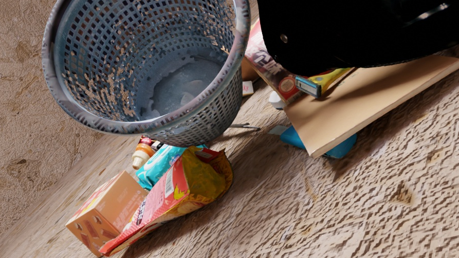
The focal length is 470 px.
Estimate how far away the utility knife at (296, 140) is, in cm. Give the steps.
Edges: (268, 133), (354, 144)
True span across the view ≈ 9.6 cm
Span in the image = √((354 - 268)² + (144 - 133)²) = 87 px
Distance = focal length · true span / span in the image = 470 · 9.6 / 87 = 51.9 cm
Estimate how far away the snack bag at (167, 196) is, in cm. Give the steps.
Edges: (208, 149), (107, 256)
True span across the view ≈ 19.9 cm
Span in the image = √((208 - 107)² + (256 - 149)²) = 147 px
Distance = focal length · true span / span in the image = 470 · 19.9 / 147 = 63.6 cm
